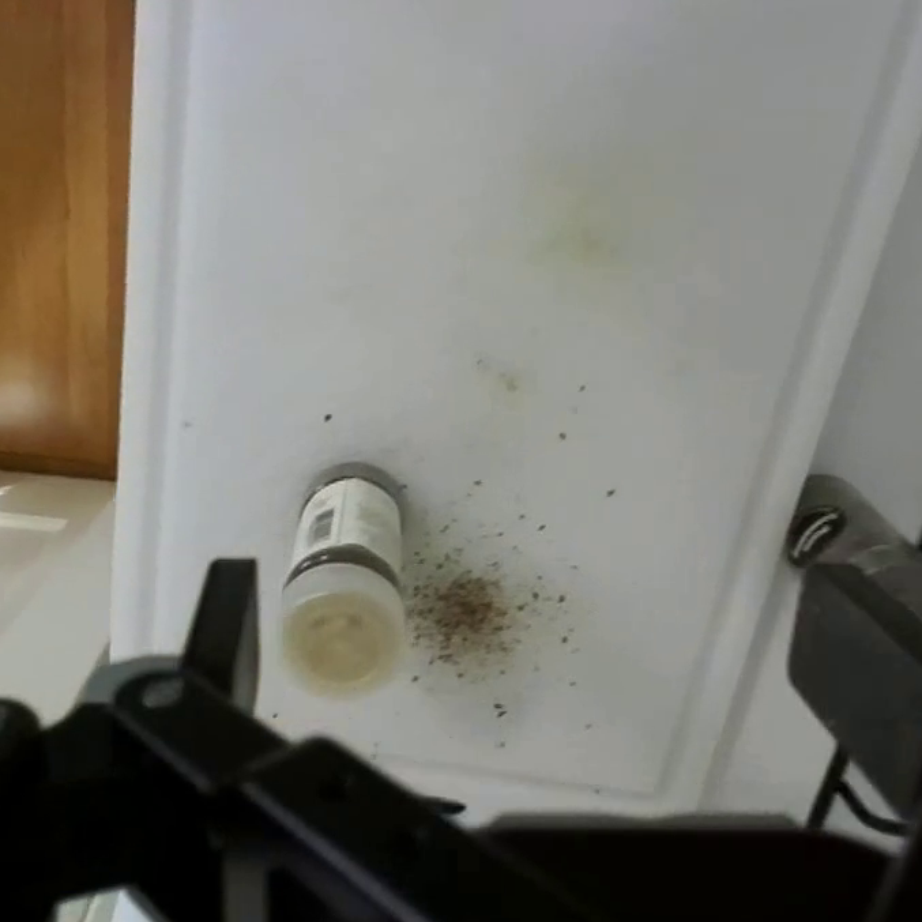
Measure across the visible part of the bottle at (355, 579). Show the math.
Real size ~ 3.9 cm
Endpoints: (286, 579), (399, 579)
Size in pixels = 399 - 286 = 113 px
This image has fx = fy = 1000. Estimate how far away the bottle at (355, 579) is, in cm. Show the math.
Depth = focal length * real size / size in pixels = 1000 * 3.9 / 113 = 34.5 cm
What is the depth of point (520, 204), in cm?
37.9
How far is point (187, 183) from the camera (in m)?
0.39
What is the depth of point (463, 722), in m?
0.47
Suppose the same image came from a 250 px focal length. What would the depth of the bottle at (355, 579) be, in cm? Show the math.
Depth = focal length * real size / size in pixels = 250 * 3.9 / 113 = 8.6 cm
